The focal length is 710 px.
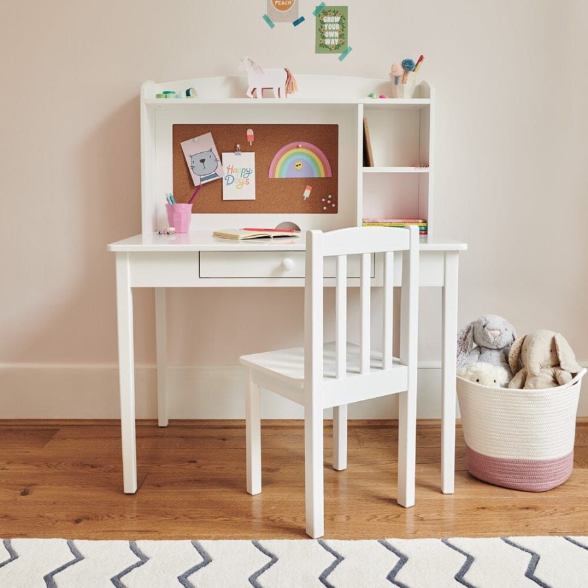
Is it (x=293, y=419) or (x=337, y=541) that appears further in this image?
(x=293, y=419)

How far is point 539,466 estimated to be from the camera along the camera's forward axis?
2.05 m

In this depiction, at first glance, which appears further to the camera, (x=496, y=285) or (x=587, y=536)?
(x=496, y=285)

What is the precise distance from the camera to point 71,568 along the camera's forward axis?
1614 mm

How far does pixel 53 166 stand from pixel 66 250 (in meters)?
0.31

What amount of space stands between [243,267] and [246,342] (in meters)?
0.72

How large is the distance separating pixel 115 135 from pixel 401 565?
5.84 feet

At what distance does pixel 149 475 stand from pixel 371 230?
41.4 inches

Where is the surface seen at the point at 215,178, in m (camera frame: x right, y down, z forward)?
(-0.29, -0.42, 2.57)

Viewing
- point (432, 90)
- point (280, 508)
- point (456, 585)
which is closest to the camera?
point (456, 585)

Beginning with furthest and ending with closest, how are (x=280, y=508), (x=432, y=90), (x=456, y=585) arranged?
(x=432, y=90)
(x=280, y=508)
(x=456, y=585)

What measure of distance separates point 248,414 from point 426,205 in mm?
983

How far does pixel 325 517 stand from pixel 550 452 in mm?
691

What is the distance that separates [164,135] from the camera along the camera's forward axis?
2.56 m

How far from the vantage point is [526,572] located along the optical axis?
1595 mm

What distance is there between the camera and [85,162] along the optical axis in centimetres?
260

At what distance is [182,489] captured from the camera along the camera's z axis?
208cm

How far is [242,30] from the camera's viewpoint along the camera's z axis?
2.54 metres

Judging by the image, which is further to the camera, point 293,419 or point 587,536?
point 293,419

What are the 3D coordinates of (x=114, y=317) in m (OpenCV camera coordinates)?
(-0.68, 0.09, 2.69)

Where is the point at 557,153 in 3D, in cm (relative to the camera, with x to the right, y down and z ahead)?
(97, -52, 261)

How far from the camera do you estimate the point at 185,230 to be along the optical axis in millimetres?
2393

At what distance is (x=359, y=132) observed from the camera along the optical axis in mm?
2385
